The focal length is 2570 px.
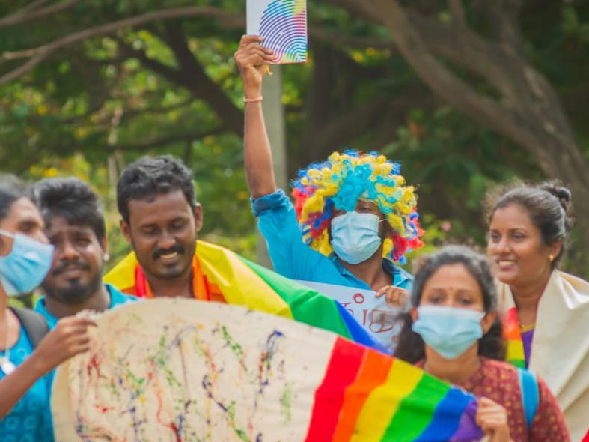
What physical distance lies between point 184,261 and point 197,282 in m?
0.40

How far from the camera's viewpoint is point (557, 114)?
23.7 m

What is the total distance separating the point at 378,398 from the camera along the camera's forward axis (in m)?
7.79

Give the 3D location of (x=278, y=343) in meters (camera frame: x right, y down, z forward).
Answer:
(-0.05, 0.38, 7.98)

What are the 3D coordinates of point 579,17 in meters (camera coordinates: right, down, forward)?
(2.93, -2.09, 26.50)

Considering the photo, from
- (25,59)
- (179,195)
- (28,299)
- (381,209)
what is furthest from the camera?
(25,59)

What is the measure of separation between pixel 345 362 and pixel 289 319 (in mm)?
404

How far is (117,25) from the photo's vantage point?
24.7 metres

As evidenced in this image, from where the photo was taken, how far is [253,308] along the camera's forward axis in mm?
9184

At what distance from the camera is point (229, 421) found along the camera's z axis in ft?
26.2

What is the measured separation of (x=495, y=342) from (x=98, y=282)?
1275 millimetres

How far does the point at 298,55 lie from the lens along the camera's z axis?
33.9ft

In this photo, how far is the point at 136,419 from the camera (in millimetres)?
8021

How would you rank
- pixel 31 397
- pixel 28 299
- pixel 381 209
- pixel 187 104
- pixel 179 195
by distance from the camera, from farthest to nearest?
1. pixel 187 104
2. pixel 28 299
3. pixel 381 209
4. pixel 179 195
5. pixel 31 397

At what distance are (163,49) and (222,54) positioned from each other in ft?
6.42

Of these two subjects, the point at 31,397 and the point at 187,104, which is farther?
the point at 187,104

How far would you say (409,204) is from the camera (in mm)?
11352

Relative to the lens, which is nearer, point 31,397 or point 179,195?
point 31,397

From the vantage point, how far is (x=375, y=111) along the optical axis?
95.7 ft

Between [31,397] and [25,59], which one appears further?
[25,59]

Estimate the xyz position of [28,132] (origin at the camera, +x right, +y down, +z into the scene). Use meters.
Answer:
(-2.94, -0.98, 28.42)

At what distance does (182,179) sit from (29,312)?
1.46m

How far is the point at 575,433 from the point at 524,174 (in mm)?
16674
